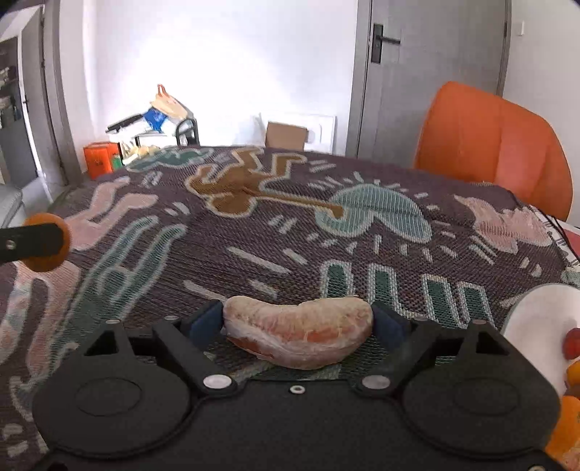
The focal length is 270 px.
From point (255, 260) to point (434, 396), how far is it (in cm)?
16.8

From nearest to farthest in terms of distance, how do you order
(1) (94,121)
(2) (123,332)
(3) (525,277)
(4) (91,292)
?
(2) (123,332), (4) (91,292), (3) (525,277), (1) (94,121)

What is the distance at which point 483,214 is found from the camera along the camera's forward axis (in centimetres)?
26.2

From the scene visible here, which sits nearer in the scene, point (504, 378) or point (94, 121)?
point (504, 378)

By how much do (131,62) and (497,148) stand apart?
222.3 cm

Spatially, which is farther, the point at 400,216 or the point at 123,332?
the point at 400,216

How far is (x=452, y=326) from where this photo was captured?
15.4cm

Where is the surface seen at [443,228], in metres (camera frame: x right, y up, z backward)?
(0.144, 0.011, -0.240)

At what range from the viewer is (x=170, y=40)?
4.190 feet

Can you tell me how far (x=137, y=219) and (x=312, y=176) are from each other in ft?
0.681

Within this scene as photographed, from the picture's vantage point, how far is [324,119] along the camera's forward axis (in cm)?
142.8

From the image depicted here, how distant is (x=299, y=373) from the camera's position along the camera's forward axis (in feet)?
0.421

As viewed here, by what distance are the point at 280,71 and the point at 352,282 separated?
151.3cm

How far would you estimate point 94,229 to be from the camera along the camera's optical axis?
22.8cm

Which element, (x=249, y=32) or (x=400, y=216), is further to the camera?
(x=249, y=32)

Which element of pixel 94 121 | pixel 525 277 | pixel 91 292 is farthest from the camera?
pixel 94 121

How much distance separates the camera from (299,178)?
31.5 centimetres

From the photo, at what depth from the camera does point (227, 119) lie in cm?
156.9

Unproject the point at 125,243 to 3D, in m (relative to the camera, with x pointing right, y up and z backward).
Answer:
(-0.157, -0.004, -0.211)

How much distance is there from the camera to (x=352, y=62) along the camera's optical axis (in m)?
1.212

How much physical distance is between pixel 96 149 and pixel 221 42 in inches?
55.11

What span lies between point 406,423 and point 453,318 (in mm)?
149

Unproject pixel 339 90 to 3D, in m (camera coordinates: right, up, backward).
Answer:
(0.229, 0.827, -1.325)
